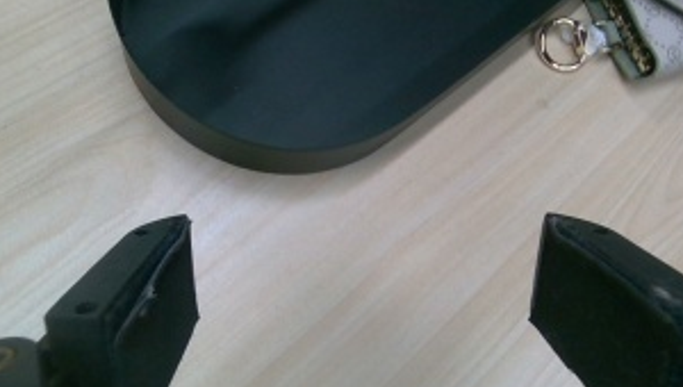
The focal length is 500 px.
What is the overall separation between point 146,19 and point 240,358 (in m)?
0.16

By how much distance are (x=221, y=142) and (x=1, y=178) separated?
0.09m

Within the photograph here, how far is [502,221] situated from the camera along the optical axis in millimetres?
239

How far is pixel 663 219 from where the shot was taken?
10.28 inches

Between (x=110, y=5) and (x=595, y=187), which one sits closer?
(x=110, y=5)

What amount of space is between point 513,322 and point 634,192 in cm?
10.1

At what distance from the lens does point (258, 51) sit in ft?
0.77

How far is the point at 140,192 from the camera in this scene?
20.1 centimetres

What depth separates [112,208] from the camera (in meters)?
0.20

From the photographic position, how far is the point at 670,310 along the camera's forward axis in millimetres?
68

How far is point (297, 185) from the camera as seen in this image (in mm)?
219

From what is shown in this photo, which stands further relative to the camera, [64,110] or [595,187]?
[595,187]

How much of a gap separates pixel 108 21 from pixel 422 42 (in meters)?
0.15

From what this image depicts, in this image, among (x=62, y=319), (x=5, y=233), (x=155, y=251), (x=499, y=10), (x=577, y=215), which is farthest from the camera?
(x=499, y=10)

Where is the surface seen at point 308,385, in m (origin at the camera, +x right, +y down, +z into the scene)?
(-0.013, 0.078, 0.195)

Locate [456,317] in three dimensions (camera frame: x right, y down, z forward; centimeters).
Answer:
(5.1, 5.5, 21.9)

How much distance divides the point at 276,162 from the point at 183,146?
0.140 feet

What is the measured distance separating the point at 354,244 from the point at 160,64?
0.387ft

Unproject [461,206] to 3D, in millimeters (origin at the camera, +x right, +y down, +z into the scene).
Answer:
(56, 6, 236)

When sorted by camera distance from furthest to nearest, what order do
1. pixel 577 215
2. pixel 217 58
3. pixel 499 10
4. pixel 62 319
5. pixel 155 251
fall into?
pixel 499 10 > pixel 577 215 > pixel 217 58 > pixel 155 251 > pixel 62 319

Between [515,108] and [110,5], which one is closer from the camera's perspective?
[110,5]

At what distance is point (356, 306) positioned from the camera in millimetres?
210

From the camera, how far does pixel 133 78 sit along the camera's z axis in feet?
0.70
